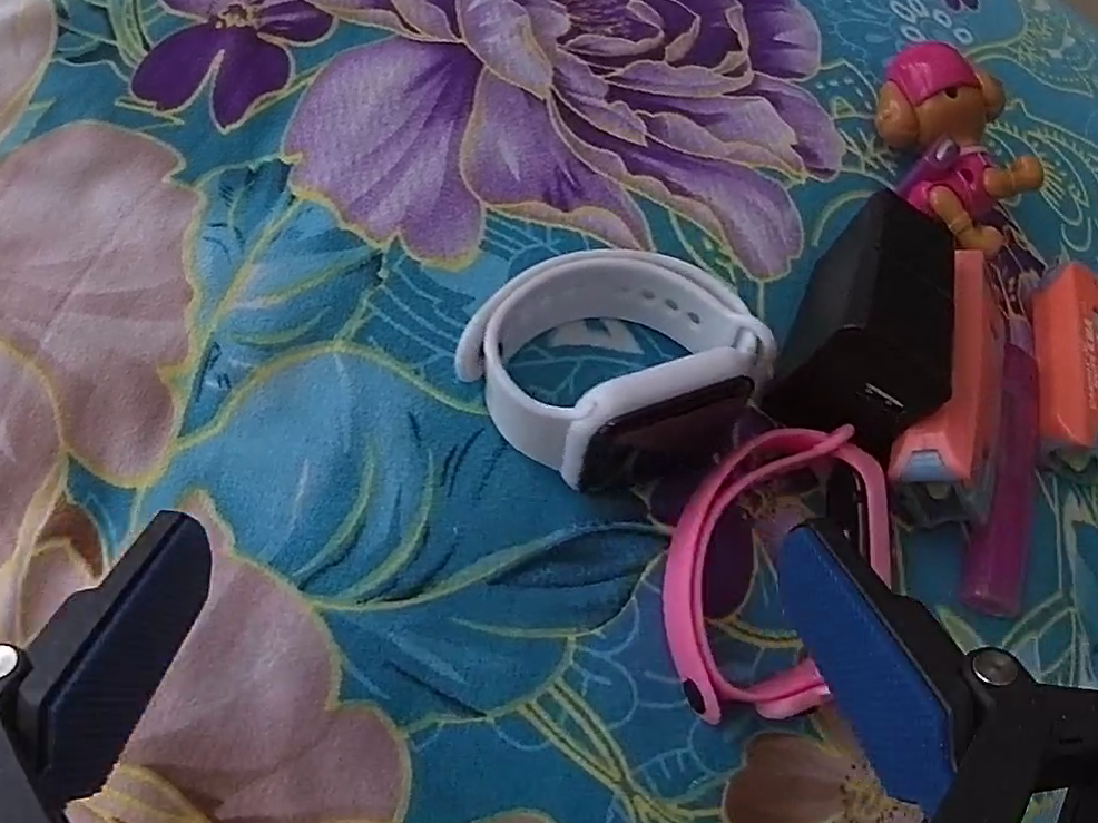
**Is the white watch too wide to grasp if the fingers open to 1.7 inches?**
yes

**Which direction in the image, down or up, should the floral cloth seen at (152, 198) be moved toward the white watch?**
down

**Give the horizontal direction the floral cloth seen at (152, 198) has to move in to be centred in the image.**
right

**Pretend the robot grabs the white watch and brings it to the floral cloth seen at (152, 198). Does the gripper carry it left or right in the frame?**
left

